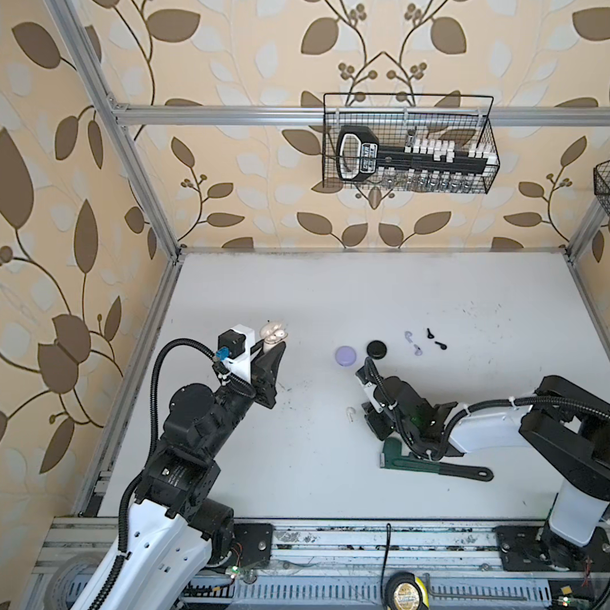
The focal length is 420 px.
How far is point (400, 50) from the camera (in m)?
0.847
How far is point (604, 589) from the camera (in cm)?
69.8
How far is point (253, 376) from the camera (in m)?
0.631
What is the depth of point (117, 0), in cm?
78.7
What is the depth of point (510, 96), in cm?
91.5
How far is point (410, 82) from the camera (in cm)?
89.3
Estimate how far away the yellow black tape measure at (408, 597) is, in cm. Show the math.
Physical size: about 7.3 cm
Endpoints: (385, 597), (430, 597)
Size in the image = 430 - 385 = 45 px
Depth = focal length * physical size / size in the image = 420 * 7.3 / 45 = 68.1 cm
